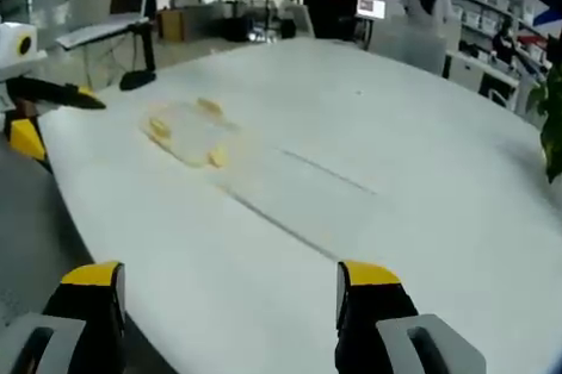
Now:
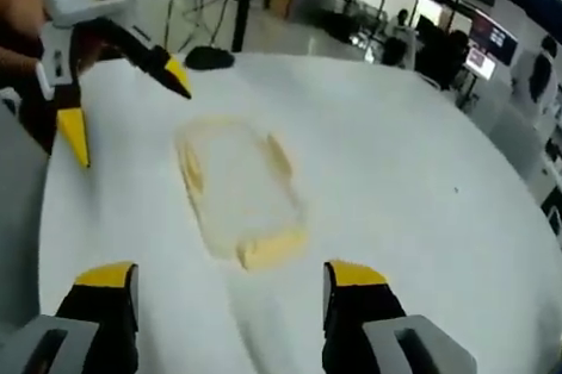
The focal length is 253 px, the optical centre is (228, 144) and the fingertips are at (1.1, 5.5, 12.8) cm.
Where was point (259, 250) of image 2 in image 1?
[219, 150]
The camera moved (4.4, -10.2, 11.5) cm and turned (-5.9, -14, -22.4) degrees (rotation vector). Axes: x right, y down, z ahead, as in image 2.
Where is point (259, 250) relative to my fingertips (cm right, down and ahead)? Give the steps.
Match in image 1: (219, 150)
Lens distortion: small
Corrected for the turn = (219, 150) rotated by (5.9, 14, 22.4) degrees = (284, 133)
Disparity in y = 133 - 250 = -117 px
Pixels from centre = 133 - 144 = -11 px
Depth = (focal length * move down - pixels from centre * move ahead) / disparity = (253 * (-10.2) - (-11) * 11.5) / (-117) = (-2580.6 - (-126.5)) / (-117) = -2454.1 / (-117) = 21.0 cm
Right of the camera ~ 2.8 cm
Down from the camera ~ 9.4 cm
Offset = (right, down, depth) - fingertips = (2.8, 9.4, 21.0) - (1.1, 5.5, 12.8) = (1.7, 3.9, 8.2) cm
Is that point where the fingertips would close? no
